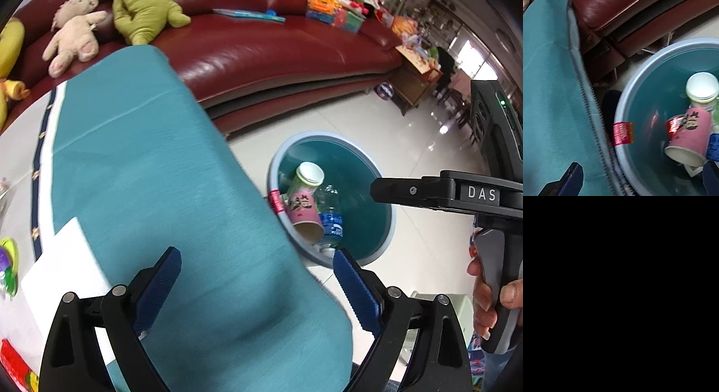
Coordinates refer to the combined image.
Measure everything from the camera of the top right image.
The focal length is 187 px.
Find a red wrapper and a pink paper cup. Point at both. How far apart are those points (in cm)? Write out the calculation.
Red wrapper: pixel (622, 133), depth ≈ 24.9 cm
Pink paper cup: pixel (691, 136), depth ≈ 28.3 cm
Offset across the image ≈ 10.3 cm
Depth offset = 28.3 − 24.9 = 3.4 cm
Total distance = √(offset across the image² + depth offset²) = √(10.3² + 3.4²) = 10.8 cm
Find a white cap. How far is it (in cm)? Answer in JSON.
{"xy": [702, 88], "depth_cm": 28.4}
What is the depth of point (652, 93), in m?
0.285
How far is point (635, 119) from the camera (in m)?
0.271
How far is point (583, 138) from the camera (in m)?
0.225
